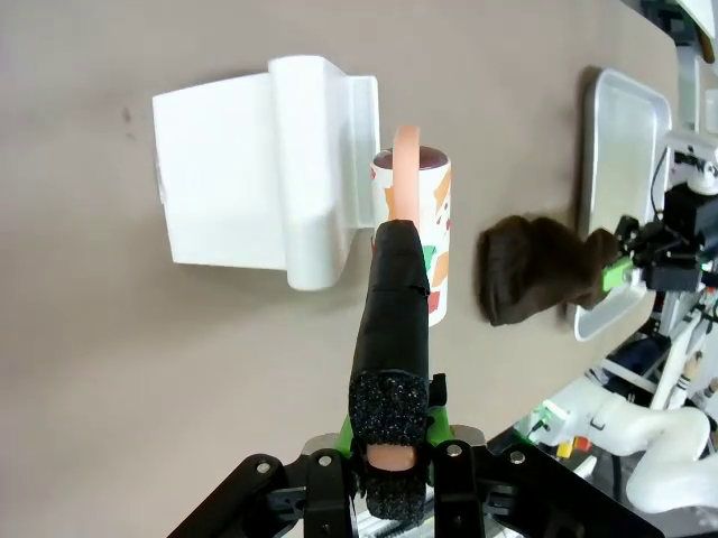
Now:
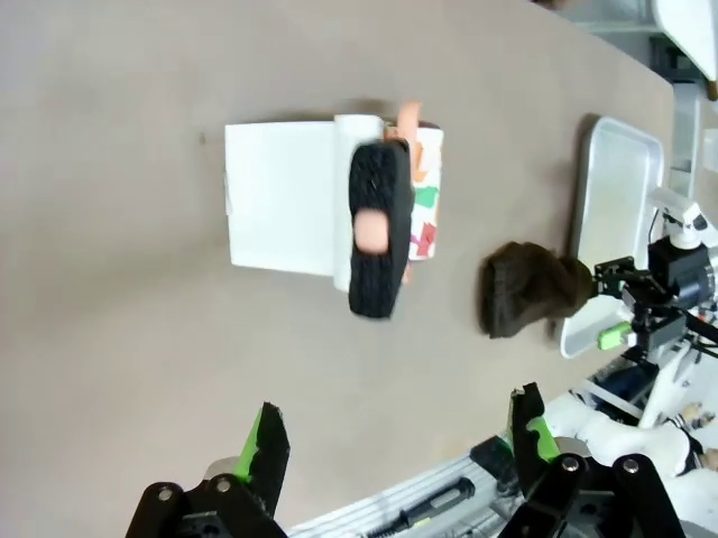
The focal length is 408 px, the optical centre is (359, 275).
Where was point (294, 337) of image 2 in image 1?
[261, 342]
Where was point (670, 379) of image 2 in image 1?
[683, 350]
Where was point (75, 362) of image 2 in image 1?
[18, 385]
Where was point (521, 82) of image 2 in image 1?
[511, 30]
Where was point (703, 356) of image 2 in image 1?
[714, 326]
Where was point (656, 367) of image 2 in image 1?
[668, 338]
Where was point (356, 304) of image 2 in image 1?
moved
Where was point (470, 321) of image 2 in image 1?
[470, 306]
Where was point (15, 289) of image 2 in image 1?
out of view
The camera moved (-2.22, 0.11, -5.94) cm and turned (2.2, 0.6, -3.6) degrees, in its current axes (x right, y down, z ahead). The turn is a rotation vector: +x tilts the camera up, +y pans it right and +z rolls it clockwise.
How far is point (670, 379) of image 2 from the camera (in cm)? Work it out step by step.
Match in image 1: (683, 350)
Lens distortion: too large to triangulate
Depth ≈ 168.6 cm
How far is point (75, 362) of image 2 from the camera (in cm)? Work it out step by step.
Match in image 1: (18, 385)
Lens distortion: too large to triangulate
Depth ≈ 25.3 cm
